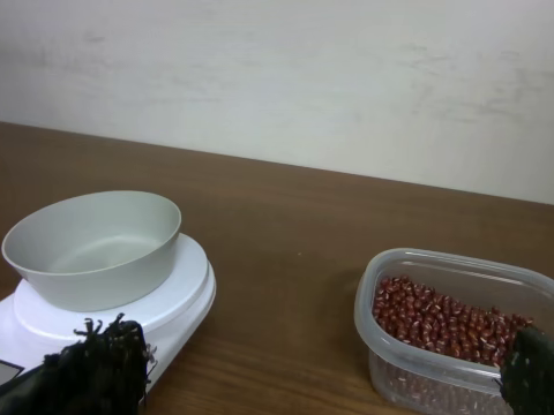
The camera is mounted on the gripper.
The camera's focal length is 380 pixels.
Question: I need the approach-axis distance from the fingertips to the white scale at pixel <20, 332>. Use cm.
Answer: approx. 13.5 cm

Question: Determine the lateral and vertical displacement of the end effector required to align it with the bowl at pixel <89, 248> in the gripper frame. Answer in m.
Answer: 0.218 m left, then 0.101 m down

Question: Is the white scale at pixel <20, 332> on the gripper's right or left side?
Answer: left

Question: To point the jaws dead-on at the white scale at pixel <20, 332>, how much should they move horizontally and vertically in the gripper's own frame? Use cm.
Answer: 22.8 cm left, then 12.5 cm down

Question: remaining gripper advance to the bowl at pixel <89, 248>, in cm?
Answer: approx. 21.4 cm

